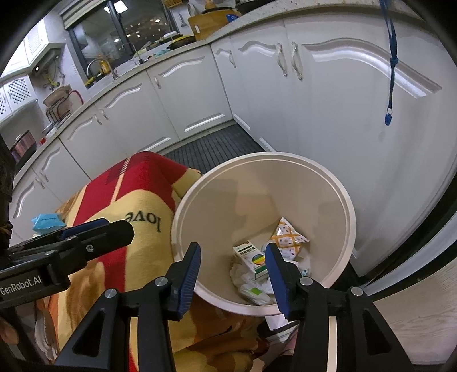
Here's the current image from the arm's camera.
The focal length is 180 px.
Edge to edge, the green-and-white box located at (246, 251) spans 0.050m.
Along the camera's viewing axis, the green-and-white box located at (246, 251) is 0.431m out.
